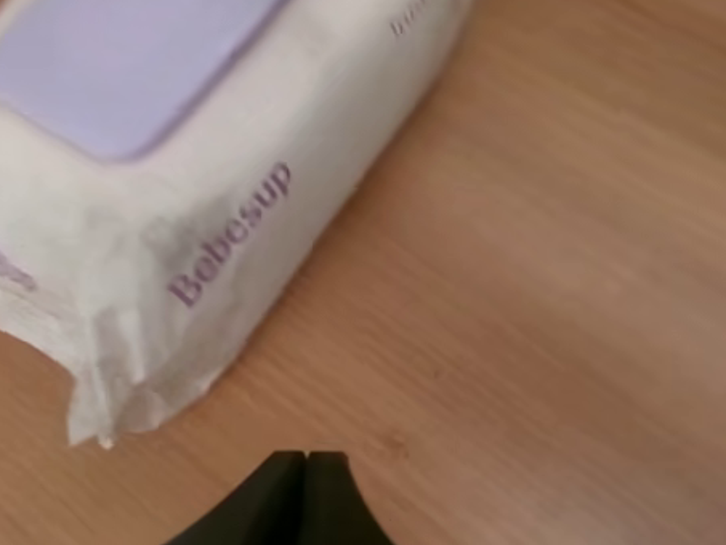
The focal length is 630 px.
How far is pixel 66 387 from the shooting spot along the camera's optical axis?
21.9cm

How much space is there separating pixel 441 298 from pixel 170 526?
0.119 m

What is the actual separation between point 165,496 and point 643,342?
17.0cm

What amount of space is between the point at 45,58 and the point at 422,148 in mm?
133

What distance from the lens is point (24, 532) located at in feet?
0.657

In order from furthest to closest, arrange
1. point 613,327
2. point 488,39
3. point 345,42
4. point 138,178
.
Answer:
point 488,39 → point 613,327 → point 345,42 → point 138,178

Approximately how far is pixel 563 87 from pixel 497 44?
3.4 centimetres

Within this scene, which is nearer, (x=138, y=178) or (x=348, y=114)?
(x=138, y=178)

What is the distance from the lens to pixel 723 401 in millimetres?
201

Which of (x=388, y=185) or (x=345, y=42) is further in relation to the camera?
(x=388, y=185)

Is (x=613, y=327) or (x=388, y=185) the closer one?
(x=613, y=327)

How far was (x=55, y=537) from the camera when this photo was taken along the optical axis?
0.199 metres

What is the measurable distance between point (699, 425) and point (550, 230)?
8.4 cm

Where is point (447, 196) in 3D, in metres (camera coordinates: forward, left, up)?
(0.239, -0.032, 0.029)

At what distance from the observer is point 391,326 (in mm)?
220

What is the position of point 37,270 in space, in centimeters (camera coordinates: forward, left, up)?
(17.0, 8.8, 0.0)

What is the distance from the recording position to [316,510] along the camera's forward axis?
0.095 metres

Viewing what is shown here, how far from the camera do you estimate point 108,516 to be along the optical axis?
0.200m

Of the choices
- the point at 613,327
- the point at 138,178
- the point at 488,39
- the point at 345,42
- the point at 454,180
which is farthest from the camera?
the point at 488,39

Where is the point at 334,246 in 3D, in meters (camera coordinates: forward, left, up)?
(0.234, 0.011, 0.010)

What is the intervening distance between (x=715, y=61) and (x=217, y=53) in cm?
20.1

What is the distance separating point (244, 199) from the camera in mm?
174

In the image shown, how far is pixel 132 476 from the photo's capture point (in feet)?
0.673
